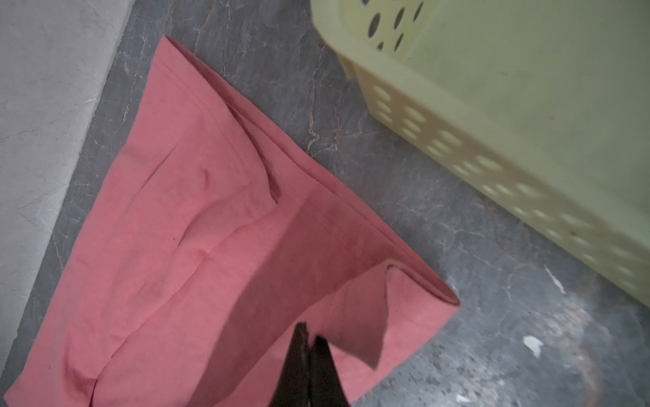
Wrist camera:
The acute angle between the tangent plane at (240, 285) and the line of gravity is 89 degrees.
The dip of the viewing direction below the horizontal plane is 74 degrees.
